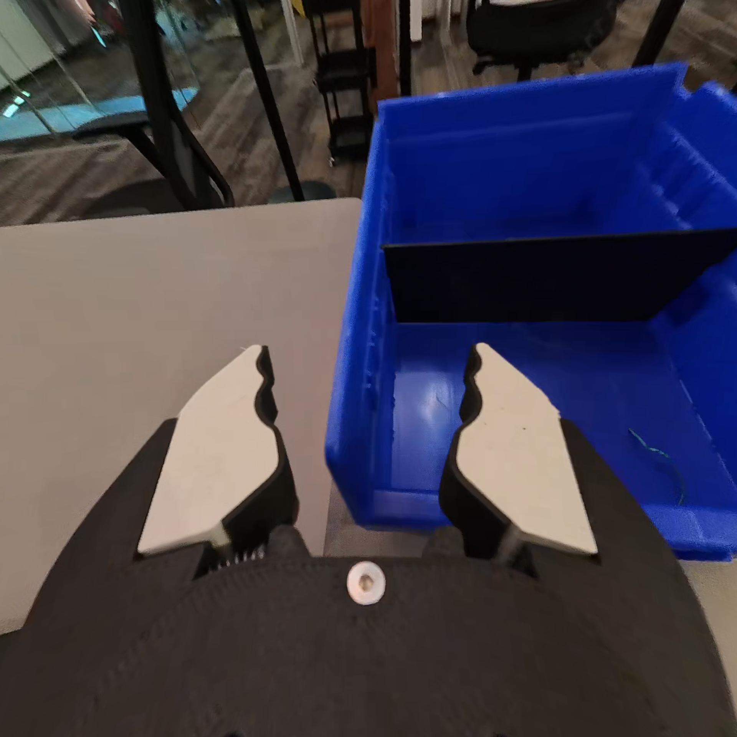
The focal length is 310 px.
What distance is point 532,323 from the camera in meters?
0.235

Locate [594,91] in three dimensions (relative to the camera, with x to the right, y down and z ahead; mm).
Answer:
(163, -200, 223)

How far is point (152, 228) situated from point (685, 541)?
0.648 m

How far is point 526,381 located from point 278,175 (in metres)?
2.237

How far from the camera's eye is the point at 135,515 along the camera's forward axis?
6.2 cm

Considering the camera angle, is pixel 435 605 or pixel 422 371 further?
pixel 422 371

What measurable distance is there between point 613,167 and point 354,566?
1.161 ft

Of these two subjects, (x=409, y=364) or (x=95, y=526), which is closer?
(x=95, y=526)

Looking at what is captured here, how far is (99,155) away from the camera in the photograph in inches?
94.65

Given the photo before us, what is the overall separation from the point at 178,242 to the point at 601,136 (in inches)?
19.87

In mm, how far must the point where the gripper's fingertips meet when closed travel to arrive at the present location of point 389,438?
72

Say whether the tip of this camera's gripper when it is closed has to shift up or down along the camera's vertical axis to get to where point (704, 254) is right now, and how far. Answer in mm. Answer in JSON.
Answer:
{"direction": "up", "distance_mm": 53}

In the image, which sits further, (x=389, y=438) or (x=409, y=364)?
(x=409, y=364)

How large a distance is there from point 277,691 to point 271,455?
0.043 meters

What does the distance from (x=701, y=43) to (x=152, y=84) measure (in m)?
3.599

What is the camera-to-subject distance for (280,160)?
2004mm

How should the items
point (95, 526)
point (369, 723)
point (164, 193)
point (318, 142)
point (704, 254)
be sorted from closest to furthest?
1. point (369, 723)
2. point (95, 526)
3. point (704, 254)
4. point (164, 193)
5. point (318, 142)

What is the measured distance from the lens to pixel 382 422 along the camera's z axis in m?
0.173

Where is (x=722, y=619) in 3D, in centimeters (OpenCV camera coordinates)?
(16.2, 11.5, 14.1)

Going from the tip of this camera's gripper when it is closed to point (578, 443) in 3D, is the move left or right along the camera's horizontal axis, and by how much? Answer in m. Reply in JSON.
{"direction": "right", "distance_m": 0.053}

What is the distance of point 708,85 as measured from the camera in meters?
0.192

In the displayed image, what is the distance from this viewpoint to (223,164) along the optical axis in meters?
2.071

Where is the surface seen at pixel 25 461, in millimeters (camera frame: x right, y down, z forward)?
(-325, 88, 293)

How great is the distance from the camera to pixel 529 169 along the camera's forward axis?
266 mm

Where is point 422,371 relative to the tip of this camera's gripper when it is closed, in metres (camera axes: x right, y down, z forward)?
(0.039, 0.013, 0.083)

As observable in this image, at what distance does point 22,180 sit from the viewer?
2.319 meters

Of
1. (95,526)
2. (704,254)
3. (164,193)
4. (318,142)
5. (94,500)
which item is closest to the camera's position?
(95,526)
